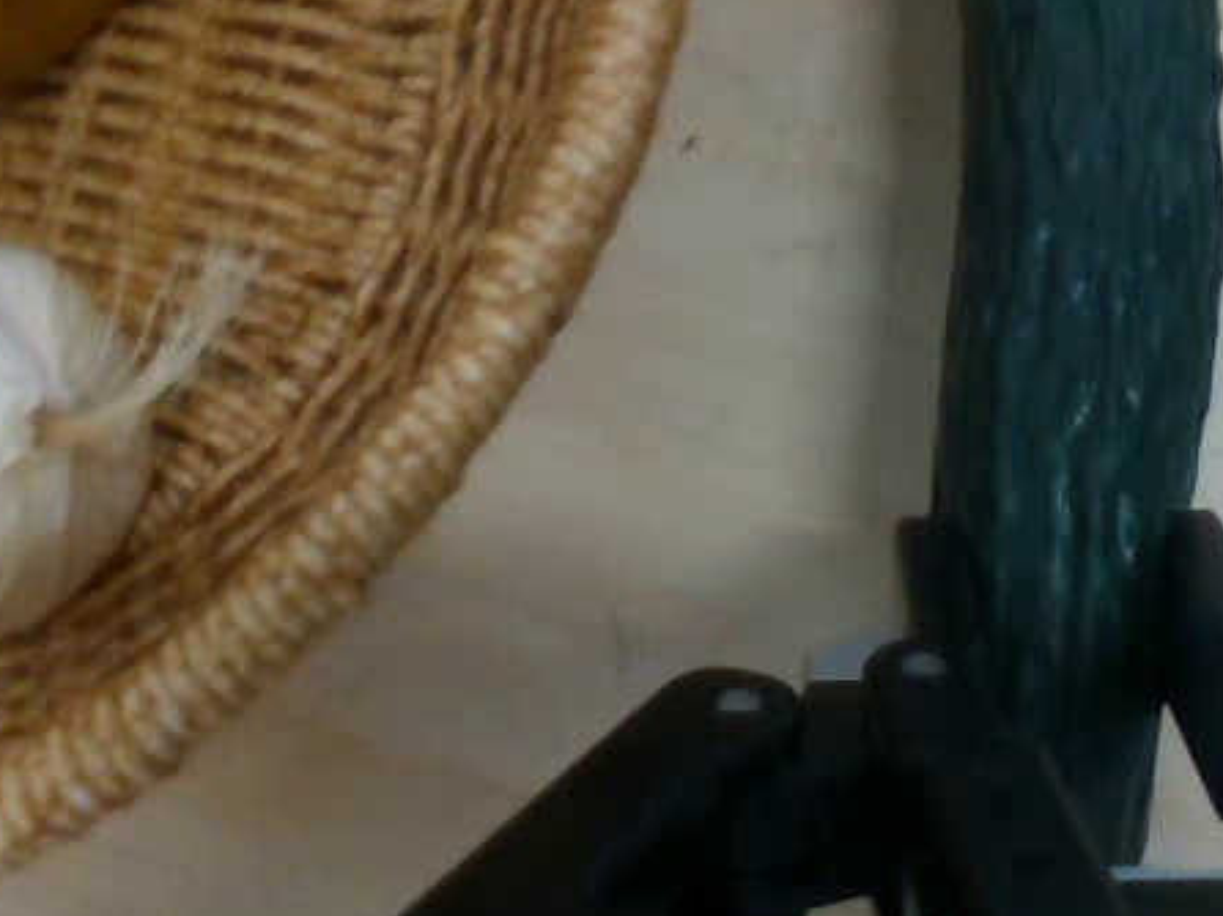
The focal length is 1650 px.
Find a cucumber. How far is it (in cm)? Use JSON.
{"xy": [1081, 327], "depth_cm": 18.7}
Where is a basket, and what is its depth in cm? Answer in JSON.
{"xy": [388, 69], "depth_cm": 25.1}
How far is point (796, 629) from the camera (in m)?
0.240
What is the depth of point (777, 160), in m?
0.258
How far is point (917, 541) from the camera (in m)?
0.187
